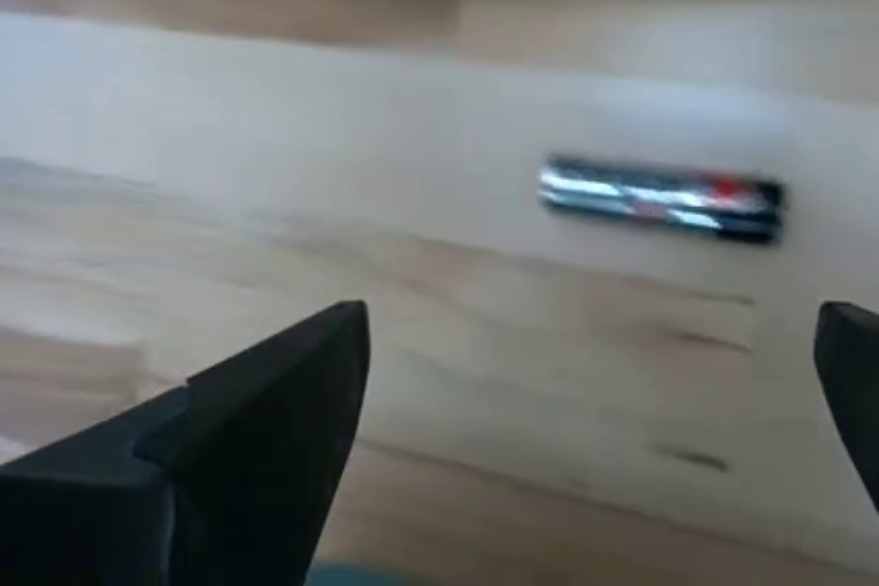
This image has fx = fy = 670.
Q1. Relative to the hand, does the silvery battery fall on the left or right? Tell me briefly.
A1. Right, no doubt.

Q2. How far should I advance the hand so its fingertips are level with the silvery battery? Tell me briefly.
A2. About 44mm, forward only.

